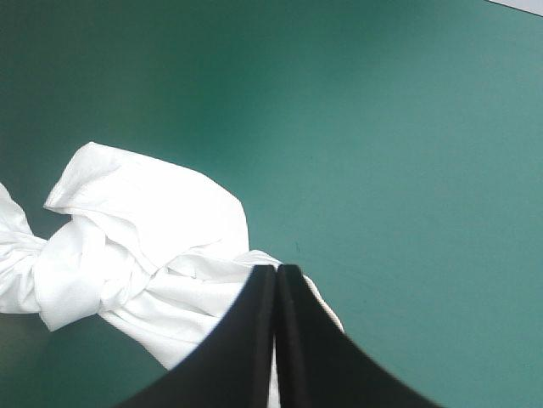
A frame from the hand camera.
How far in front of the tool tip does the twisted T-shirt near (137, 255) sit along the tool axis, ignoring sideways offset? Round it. 24cm
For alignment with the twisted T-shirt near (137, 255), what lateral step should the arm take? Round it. left 13cm
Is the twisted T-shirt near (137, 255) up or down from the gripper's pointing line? down
